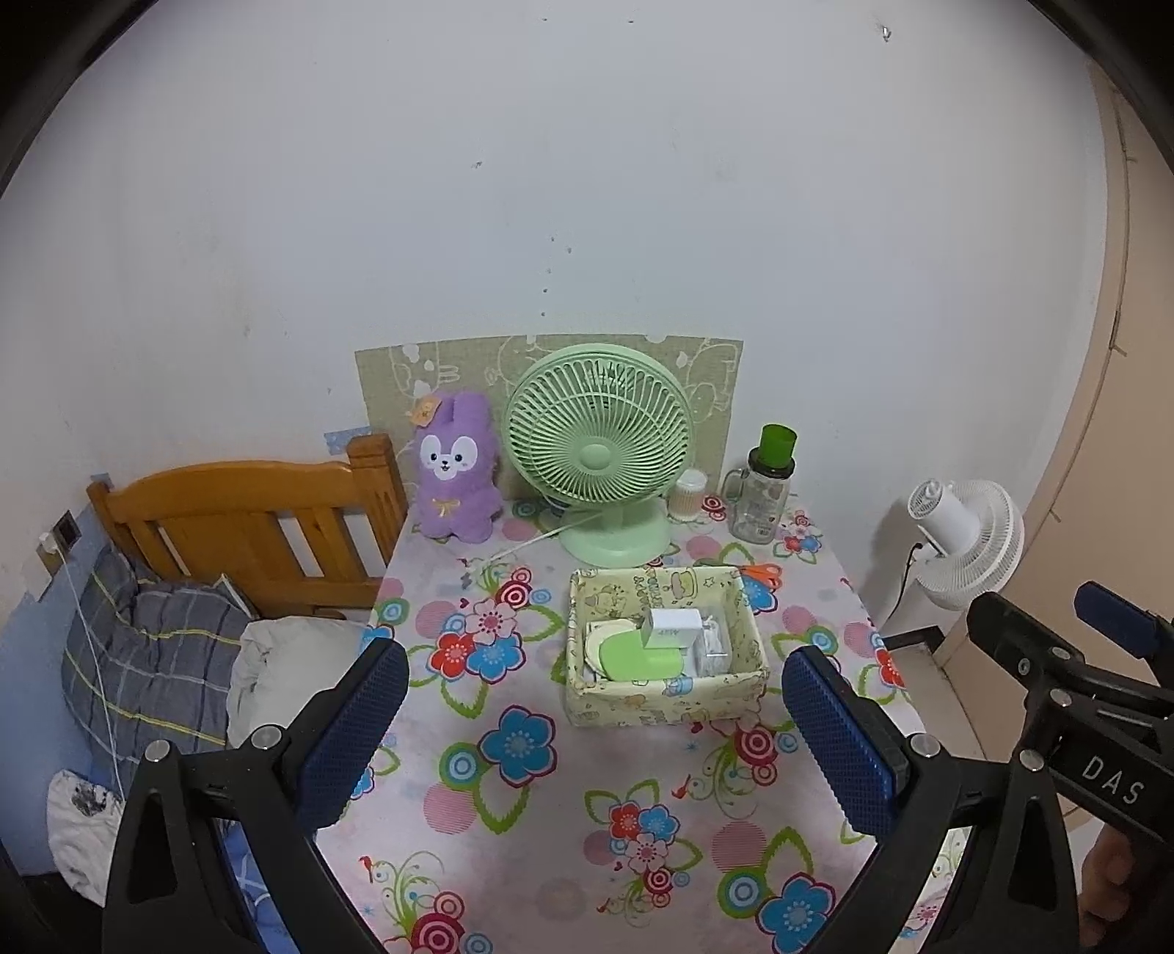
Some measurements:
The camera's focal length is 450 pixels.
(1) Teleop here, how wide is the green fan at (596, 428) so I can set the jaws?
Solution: 21.1 cm
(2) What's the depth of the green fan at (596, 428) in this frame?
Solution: 46.0 cm
